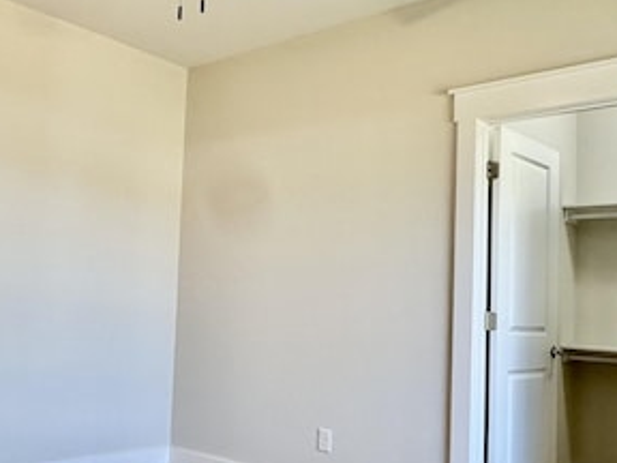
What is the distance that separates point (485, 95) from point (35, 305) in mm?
2574

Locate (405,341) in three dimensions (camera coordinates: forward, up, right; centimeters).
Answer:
(368, -57, 47)

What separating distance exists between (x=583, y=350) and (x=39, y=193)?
3492 millimetres

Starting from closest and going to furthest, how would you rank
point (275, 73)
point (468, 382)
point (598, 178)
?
point (468, 382), point (275, 73), point (598, 178)

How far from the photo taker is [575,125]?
516 centimetres

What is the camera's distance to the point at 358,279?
385 cm

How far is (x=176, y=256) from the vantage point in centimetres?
461

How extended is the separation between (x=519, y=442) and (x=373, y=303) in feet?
3.26

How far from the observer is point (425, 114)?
3.75 m

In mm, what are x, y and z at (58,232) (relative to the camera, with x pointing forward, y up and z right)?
(3842, -5, -1453)

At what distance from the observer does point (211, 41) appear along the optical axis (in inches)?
167

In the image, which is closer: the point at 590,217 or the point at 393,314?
the point at 393,314

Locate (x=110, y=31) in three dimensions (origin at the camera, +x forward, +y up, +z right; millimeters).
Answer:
(4037, 1201, -1189)

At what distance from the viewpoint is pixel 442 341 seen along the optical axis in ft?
11.7

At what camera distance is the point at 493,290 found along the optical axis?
142 inches

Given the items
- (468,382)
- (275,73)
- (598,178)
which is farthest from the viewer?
(598,178)

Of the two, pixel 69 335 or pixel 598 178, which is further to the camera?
pixel 598 178

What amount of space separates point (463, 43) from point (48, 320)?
2.64 meters

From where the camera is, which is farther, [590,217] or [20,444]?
[590,217]

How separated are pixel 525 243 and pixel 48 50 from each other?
2831 millimetres

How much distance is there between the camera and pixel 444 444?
351cm

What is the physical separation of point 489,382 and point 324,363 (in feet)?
2.77

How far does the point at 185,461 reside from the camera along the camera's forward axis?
173 inches
